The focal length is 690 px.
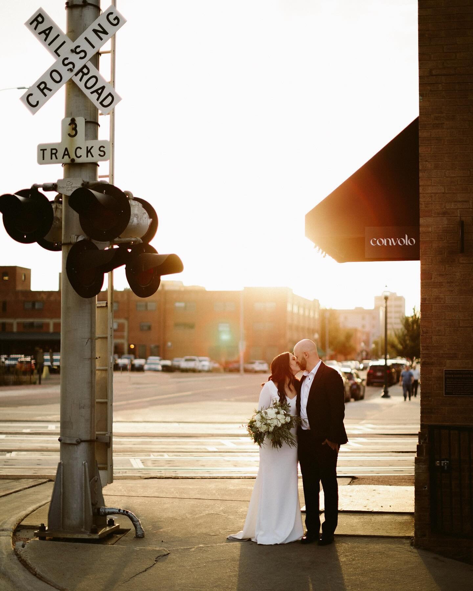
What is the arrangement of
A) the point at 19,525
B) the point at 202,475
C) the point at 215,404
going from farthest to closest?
the point at 215,404 > the point at 202,475 > the point at 19,525

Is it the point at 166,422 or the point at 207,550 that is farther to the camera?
the point at 166,422

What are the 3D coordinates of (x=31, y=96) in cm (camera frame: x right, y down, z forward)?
(-189, -184, 642)

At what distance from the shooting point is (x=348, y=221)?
30.2ft

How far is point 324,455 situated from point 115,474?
5.18 meters

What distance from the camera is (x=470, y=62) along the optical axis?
23.2 feet

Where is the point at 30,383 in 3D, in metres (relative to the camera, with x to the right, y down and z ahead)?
(-12.98, 5.52, 43.62)

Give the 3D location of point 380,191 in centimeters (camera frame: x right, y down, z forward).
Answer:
(184, -133, 889)

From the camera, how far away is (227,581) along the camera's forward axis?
5441mm

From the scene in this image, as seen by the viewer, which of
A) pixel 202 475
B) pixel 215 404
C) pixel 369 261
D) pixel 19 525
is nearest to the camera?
pixel 19 525

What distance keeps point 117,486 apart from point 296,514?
3.64 m

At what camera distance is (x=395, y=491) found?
929 centimetres

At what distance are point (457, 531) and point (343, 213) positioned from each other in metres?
4.30

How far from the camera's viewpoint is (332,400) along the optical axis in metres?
6.80

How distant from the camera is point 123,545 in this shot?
21.0 ft

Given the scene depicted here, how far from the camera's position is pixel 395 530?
23.2 ft

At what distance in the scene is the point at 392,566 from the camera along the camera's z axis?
5871mm

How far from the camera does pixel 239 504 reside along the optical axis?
843cm

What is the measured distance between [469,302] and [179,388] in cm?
3583

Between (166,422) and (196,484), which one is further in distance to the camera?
(166,422)

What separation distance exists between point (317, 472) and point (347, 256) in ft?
11.4

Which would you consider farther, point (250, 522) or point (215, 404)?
point (215, 404)

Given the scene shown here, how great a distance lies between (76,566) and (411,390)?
32473 millimetres
